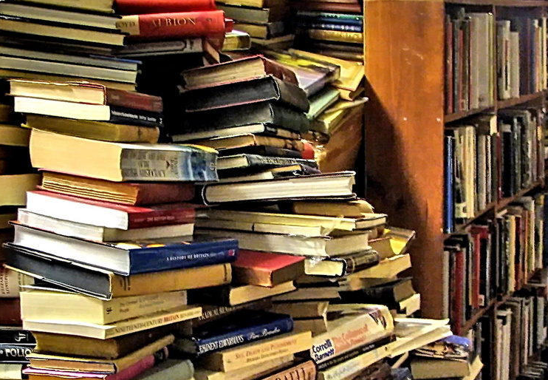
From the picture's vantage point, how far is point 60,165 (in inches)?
81.7

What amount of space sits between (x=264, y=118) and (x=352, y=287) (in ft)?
1.86

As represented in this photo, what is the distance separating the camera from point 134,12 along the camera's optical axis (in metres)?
2.35

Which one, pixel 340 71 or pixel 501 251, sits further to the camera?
pixel 501 251

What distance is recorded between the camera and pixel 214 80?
2.40 metres

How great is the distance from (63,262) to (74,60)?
421 millimetres

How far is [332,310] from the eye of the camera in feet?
8.47

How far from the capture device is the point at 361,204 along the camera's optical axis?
2539 mm

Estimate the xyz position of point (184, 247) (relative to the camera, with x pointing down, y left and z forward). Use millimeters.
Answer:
(105, 164, 2083)

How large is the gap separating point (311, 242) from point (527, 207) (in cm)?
224

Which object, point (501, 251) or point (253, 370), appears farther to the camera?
point (501, 251)

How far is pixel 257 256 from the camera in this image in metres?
2.31

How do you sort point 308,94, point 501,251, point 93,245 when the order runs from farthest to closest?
point 501,251 → point 308,94 → point 93,245

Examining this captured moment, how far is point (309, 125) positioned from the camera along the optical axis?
2.58 m

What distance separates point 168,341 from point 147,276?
0.16 m

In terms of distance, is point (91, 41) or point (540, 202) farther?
point (540, 202)

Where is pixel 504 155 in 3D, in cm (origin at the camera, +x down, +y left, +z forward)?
(-12, -80, 405)

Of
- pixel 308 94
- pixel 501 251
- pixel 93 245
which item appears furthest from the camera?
pixel 501 251

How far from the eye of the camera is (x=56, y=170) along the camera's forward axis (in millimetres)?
2082

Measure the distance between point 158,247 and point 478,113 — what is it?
7.16 ft

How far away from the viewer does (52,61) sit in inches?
86.3

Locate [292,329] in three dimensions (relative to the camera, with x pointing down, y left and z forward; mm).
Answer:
(288, -39, 2350)

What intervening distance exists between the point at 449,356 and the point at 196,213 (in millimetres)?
1105
